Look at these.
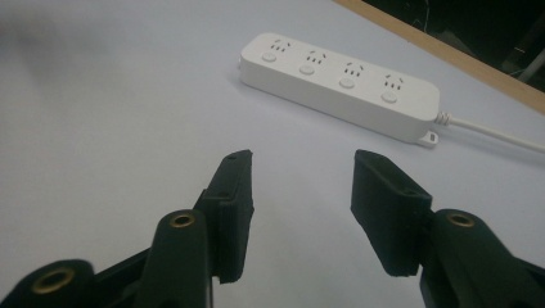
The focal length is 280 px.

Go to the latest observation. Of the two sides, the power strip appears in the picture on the right.
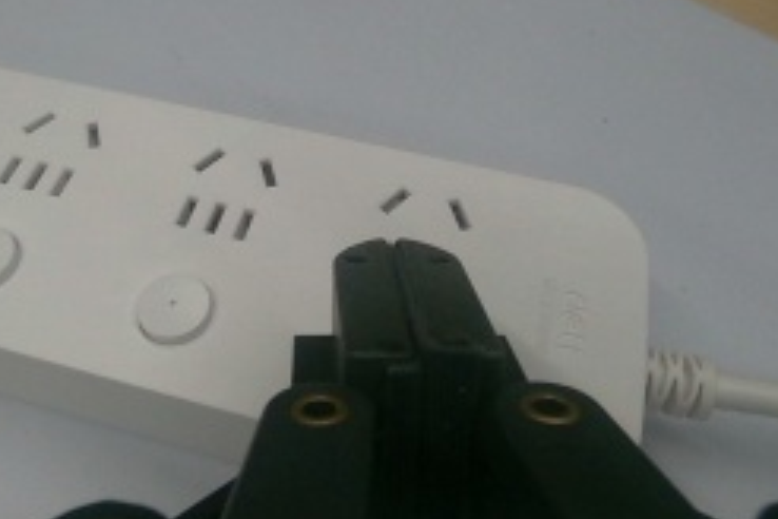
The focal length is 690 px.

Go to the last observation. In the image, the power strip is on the left.
